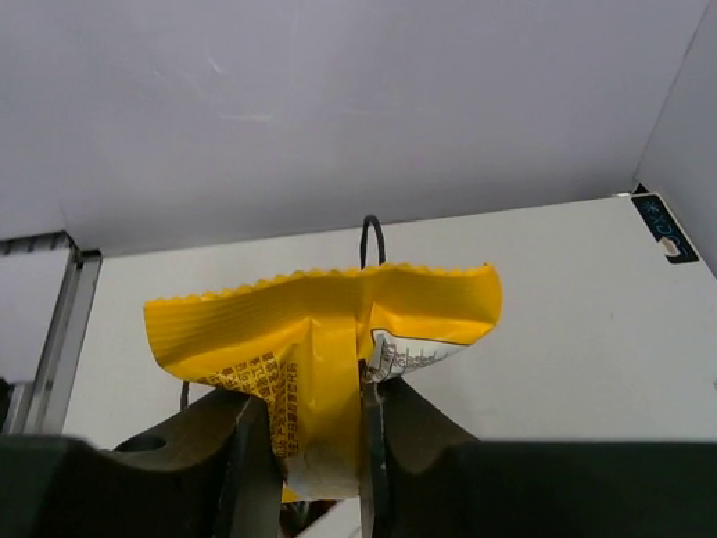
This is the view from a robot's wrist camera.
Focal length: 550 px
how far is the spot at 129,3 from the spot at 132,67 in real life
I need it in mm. Just about 62 millimetres.
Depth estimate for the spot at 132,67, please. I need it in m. The camera is 0.531 metres from the spot at 132,67.
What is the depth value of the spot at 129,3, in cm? Around 48.7 centimetres.
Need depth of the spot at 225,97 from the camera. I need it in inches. About 22.4 inches from the camera.
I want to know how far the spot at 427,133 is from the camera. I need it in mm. I'd estimate 632 millimetres.
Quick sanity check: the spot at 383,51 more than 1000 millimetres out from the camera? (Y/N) N
